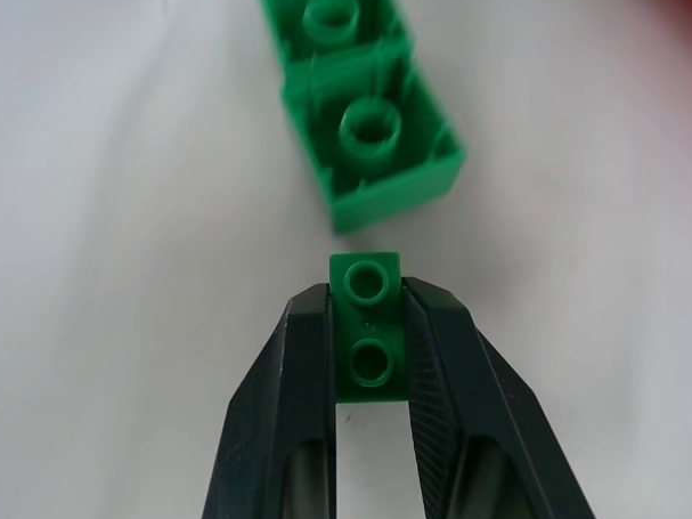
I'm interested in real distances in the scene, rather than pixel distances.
d(the spot at (356, 115), the spot at (333, 21)) ... 27 mm
distance from camera to the small green block at (368, 315) ... 95 mm
range to the spot at (333, 21) ... 111 mm
the wider green block at (368, 135) distance from lens ... 112 mm
distance between the small green block at (368, 315) and the wider green block at (368, 135) ... 46 mm
